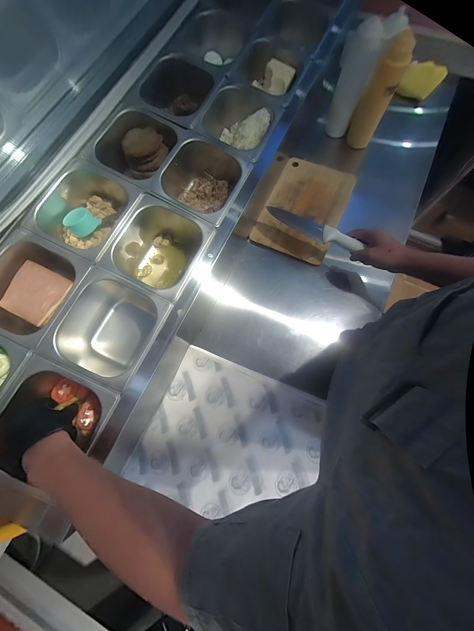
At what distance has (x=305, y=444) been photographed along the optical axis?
492mm

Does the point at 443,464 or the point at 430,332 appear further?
the point at 430,332

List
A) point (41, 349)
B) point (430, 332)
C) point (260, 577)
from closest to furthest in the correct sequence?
point (260, 577)
point (430, 332)
point (41, 349)

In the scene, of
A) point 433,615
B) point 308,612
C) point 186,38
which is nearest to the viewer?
point 433,615

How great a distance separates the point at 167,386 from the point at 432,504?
1.522 feet

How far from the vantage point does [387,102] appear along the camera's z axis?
0.600m

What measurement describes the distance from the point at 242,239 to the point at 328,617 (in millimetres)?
622

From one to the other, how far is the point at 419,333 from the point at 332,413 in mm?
160

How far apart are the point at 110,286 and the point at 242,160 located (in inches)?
15.00

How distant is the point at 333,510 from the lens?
19.7 centimetres

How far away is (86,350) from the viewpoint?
18.30 inches

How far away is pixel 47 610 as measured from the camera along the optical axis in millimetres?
433

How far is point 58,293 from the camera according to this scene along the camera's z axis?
0.444m

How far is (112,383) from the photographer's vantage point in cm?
40.3

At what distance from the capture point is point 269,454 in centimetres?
48.8

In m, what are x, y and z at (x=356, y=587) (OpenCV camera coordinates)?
(0.068, 0.156, 0.138)

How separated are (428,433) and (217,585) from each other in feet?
0.701

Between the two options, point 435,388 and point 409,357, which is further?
point 409,357

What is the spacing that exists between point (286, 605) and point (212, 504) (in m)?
0.354

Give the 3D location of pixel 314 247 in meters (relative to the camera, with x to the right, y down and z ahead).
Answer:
(0.199, -0.174, 0.617)

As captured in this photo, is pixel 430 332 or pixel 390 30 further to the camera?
pixel 390 30

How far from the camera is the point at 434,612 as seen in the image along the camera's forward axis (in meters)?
0.116

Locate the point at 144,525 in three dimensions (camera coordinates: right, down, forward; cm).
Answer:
(-10.4, 23.5, 27.0)
